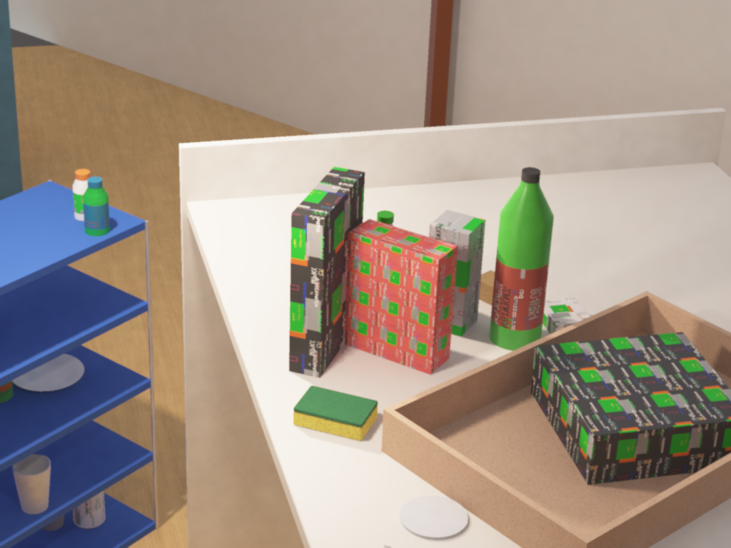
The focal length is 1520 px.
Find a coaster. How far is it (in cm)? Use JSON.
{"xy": [433, 517], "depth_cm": 212.7}
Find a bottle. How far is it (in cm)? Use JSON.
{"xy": [522, 265], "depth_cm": 246.9}
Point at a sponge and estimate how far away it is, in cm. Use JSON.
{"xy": [335, 412], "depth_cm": 230.4}
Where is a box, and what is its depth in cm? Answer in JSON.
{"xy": [634, 406], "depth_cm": 224.2}
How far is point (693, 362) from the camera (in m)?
2.360
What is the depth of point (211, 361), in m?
3.193
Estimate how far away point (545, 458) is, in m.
2.267
